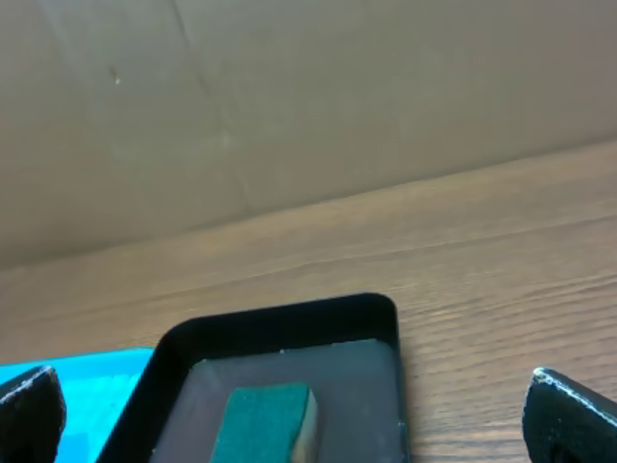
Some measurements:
depth gap the point at <266, 253> vs the point at <74, 411> - 16.4 centimetres.
viewer distance to the point at <537, 163> - 57.4 centimetres.
depth of the point at <384, 42> - 54.0 centimetres.
closer: the point at <178, 391> or the point at <27, 236> - The point at <178, 391>.
lens-to-point at <205, 306> distance - 48.9 centimetres.
distance from the point at <178, 391> to the point at <537, 163> - 46.8 centimetres.
